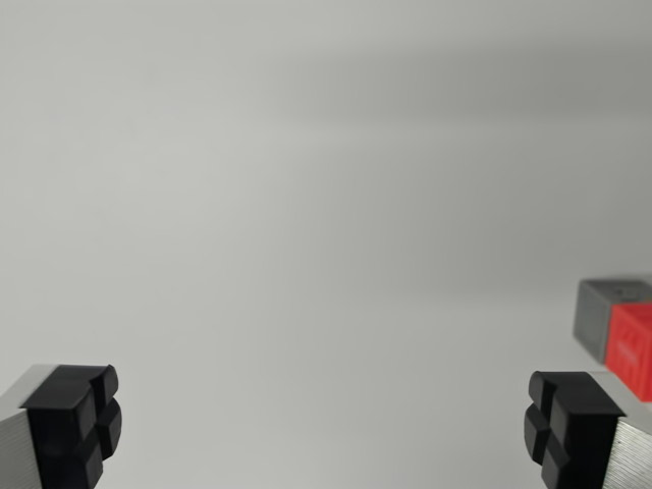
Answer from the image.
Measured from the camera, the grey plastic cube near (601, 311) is 41.4 cm away.
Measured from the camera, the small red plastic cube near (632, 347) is 37.3 cm away.
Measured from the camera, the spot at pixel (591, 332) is 42.9 cm away.
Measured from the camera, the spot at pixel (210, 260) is 45.3 cm away.
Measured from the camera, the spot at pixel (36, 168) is 43.5 cm away.
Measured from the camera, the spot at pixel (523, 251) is 44.6 cm away.
